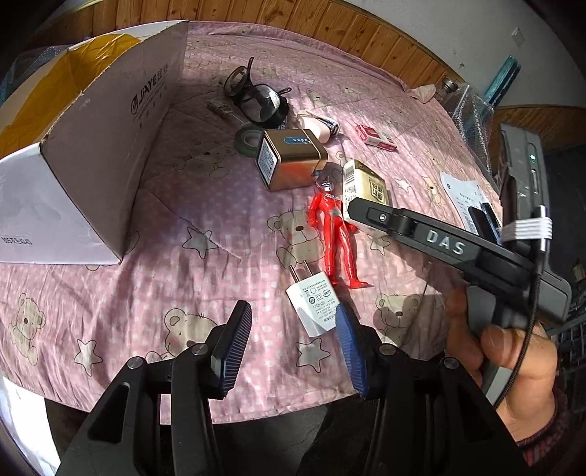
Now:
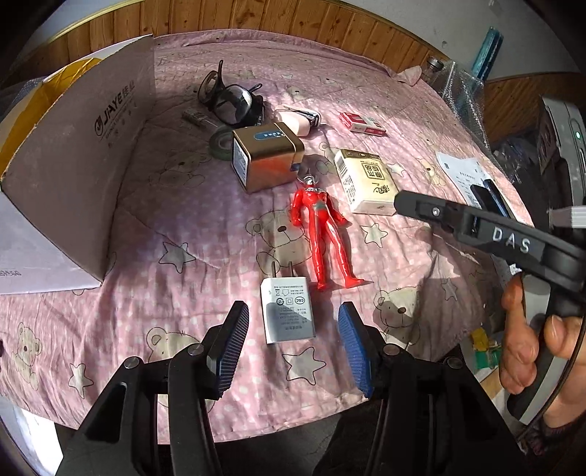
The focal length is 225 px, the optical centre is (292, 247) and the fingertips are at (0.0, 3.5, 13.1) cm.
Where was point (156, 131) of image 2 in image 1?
[181, 118]
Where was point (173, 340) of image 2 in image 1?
[191, 322]
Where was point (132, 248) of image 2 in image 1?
[154, 230]
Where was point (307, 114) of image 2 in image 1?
[328, 122]
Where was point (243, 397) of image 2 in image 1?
[255, 380]
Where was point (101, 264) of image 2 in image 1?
[122, 243]
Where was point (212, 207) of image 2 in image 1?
[236, 200]
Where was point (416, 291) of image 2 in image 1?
[411, 299]
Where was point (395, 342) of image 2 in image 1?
[391, 342]
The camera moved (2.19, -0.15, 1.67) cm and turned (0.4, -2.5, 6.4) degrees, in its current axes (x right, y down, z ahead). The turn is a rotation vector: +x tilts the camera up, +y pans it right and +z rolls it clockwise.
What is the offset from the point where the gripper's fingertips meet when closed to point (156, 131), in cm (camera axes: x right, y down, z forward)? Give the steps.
Match in image 1: (181, 118)
Lens distortion: too large to triangulate
Depth ≈ 21.5 cm
Right of the camera ≈ -16.9 cm
Down from the camera ≈ -14.4 cm
Offset = (right, down, depth) − fingertips = (-16.9, -14.4, 21.5) − (0.0, 3.5, 13.1) = (-16.9, -17.9, 8.4) cm
Between the fingers? no
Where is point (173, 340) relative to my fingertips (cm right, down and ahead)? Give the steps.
Match in image 1: (191, 322)
Lens distortion: too large to triangulate
Depth ≈ 12.7 cm
Right of the camera ≈ -8.0 cm
Down from the camera ≈ 6.2 cm
Offset = (right, down, depth) − fingertips = (-8.0, 6.2, 12.7) − (0.0, 3.5, 13.1) = (-8.0, 2.7, -0.4) cm
Between the fingers? no
